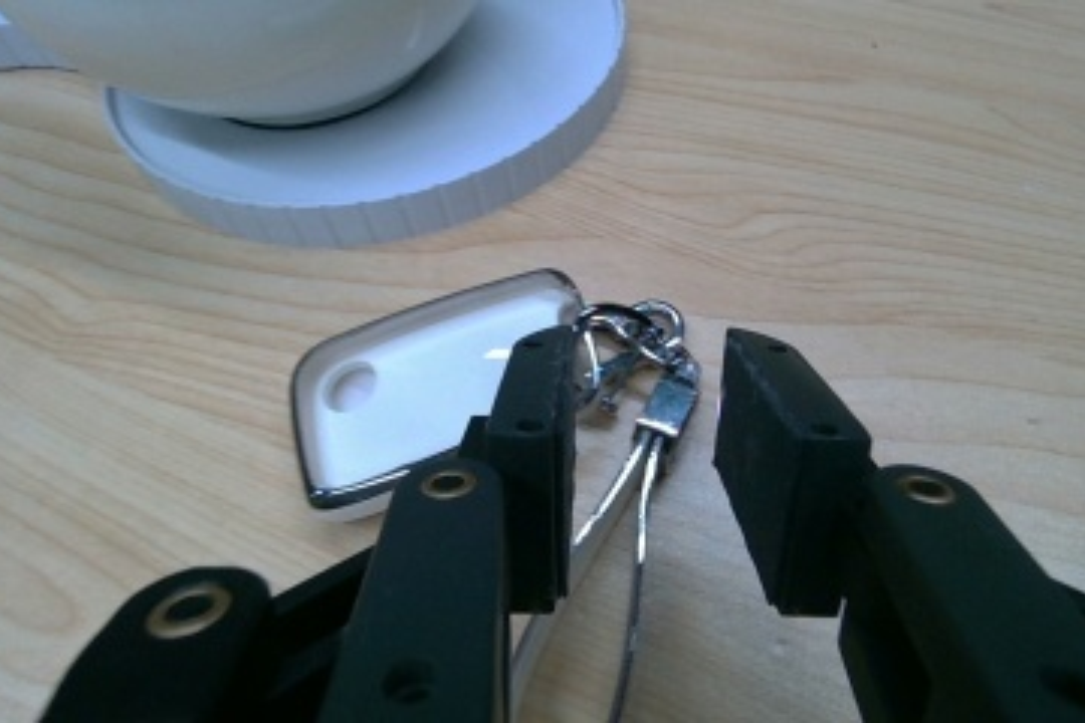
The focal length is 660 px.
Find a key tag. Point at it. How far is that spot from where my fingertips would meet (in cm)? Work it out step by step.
Where the fingertips would meet: pixel (647, 399), depth ≈ 11.2 cm
Key tag: pixel (396, 384), depth ≈ 14.5 cm
Forward = object depth - fingertip depth = 14.5 - 11.2 = 3.3 cm
Right of the fingertips ≈ -5.3 cm
Down from the fingertips ≈ -0.1 cm
Straight-line distance = sqrt(forward^2 + right^2 + down^2) = sqrt(3.3^2 + (-5.3)^2 + (-0.1)^2) = 6.2 cm
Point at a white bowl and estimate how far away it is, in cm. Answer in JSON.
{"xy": [260, 61], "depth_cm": 14.7}
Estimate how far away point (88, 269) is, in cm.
18.0
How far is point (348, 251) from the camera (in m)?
0.18
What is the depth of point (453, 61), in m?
0.20
